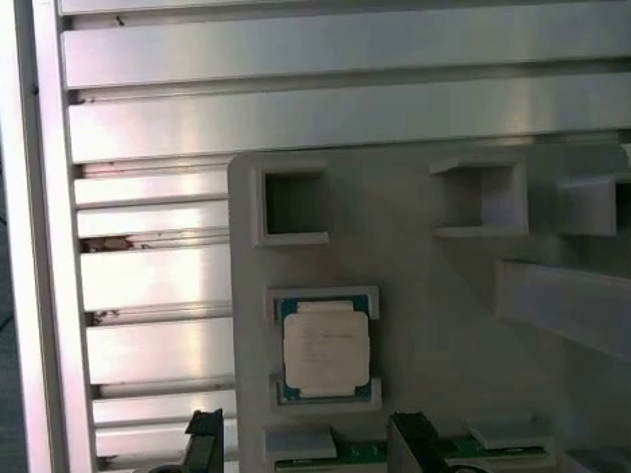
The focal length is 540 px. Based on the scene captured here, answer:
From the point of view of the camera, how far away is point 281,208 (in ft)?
0.919

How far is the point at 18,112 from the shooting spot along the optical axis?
26.9cm

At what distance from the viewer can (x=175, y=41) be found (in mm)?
277

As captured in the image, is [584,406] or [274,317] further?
[584,406]

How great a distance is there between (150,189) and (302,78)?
0.101 m

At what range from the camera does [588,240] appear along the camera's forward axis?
300 mm

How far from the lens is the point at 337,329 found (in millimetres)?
271

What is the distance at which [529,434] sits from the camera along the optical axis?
0.917ft

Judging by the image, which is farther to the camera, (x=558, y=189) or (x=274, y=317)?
(x=558, y=189)

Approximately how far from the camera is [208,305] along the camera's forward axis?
28.5 centimetres

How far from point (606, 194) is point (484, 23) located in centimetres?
11.2

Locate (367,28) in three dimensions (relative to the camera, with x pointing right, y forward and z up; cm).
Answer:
(2.8, 28.8, 11.2)

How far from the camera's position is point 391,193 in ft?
0.937

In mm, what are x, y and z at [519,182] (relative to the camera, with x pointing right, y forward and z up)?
(94, 253, 25)

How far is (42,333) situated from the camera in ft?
0.901

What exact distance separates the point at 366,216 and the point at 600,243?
13.0 cm

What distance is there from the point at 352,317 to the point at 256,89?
13.1 centimetres

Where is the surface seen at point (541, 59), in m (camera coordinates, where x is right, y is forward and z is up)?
(0.123, 0.298, 0.097)

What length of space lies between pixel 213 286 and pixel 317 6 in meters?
0.161

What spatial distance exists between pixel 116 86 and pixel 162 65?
0.089ft
